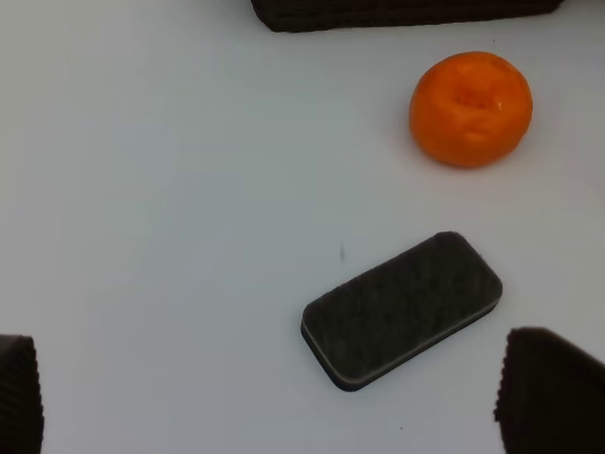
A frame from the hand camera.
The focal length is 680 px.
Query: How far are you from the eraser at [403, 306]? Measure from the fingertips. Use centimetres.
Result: About 27.0 centimetres.
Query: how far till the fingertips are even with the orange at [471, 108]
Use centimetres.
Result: About 30.2 centimetres.
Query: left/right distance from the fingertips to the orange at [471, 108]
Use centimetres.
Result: Right: 13.3 centimetres.
